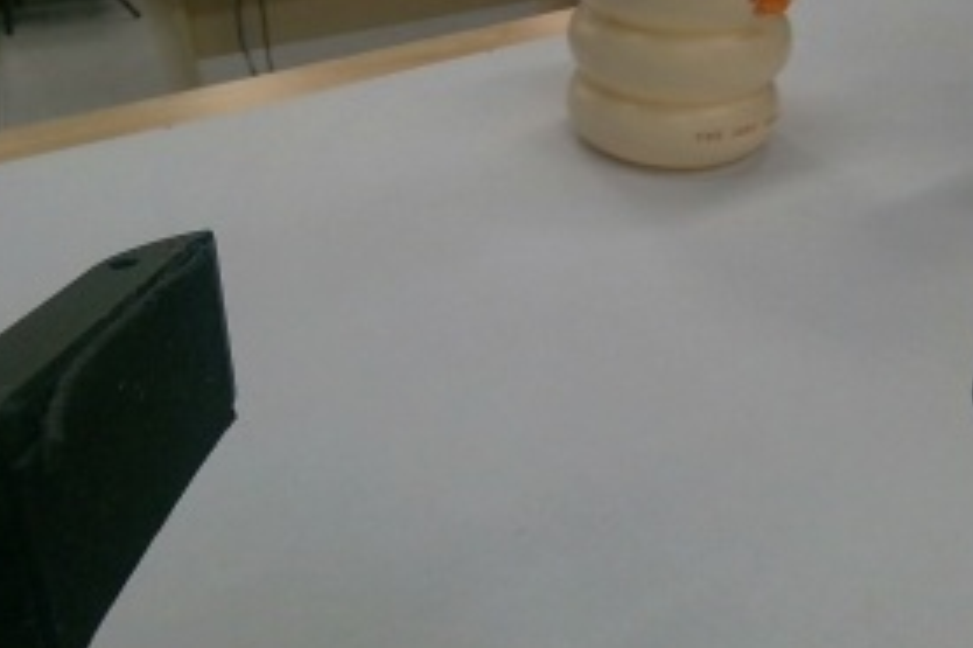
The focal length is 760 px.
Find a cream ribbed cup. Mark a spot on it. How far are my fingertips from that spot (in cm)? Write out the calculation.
Where the fingertips would meet: pixel (588, 258), depth: about 11.2 cm
Cream ribbed cup: pixel (684, 36), depth: about 31.9 cm
Forward = object depth - fingertip depth = 31.9 - 11.2 = 20.7 cm
Right of the fingertips: about 5.9 cm
Down from the fingertips: about -9.0 cm
Total distance = sqrt(forward^2 + right^2 + down^2) = sqrt(20.7^2 + 5.9^2 + (-9.0)^2) = 23.3 cm
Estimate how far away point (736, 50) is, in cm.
32.0
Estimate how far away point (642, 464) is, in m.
0.216
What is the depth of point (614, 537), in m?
0.197
